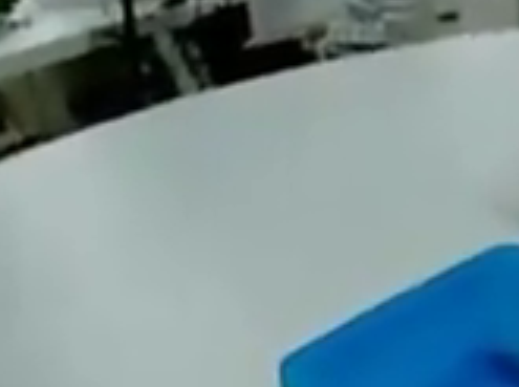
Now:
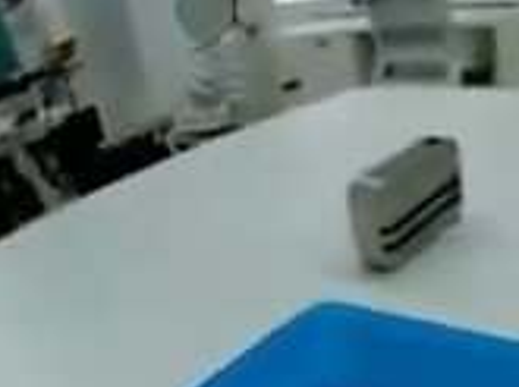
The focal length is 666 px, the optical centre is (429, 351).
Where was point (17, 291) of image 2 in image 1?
[145, 169]
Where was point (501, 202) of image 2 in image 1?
out of view
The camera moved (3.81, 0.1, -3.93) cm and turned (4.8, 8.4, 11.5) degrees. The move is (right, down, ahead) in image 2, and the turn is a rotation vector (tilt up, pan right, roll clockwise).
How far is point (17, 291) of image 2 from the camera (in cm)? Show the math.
Match in image 1: (145, 169)
Lens distortion: too large to triangulate
Depth: about 52.4 cm
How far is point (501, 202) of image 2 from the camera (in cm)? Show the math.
Match in image 1: out of view, so can't triangulate
Depth: about 56.4 cm
